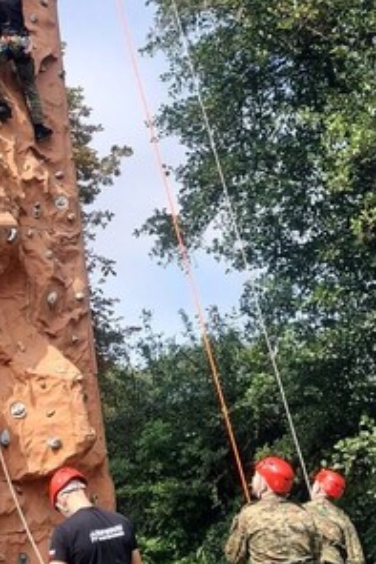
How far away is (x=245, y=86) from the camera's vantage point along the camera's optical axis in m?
14.4

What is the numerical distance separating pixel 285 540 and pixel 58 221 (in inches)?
202

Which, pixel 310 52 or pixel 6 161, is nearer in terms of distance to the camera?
pixel 6 161

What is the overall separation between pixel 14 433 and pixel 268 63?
7807 mm

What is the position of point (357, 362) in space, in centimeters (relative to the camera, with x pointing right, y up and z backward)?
(233, -112, -1339)

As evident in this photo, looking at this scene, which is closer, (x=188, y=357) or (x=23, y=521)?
(x=23, y=521)

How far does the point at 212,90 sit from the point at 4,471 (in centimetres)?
812

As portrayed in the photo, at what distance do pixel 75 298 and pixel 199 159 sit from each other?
5.80 metres

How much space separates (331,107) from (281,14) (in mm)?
1425

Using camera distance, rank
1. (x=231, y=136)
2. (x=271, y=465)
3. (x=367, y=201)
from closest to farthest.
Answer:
(x=271, y=465) < (x=367, y=201) < (x=231, y=136)

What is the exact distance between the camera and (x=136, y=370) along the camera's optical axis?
16990 millimetres

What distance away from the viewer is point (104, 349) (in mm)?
17387

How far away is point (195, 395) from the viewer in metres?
15.5

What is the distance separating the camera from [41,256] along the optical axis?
9.37 m

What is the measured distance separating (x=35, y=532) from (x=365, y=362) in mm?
6342

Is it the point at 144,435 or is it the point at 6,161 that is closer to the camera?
the point at 6,161

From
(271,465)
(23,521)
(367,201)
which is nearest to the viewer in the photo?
(271,465)

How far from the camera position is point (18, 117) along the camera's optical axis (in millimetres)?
9634

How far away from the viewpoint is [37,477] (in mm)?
8524

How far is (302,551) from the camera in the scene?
544 cm

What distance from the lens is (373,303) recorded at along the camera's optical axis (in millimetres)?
12935

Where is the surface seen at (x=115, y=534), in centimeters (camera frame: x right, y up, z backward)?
(-36, -126, -476)

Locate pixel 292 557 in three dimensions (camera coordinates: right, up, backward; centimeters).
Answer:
(59, -155, -541)
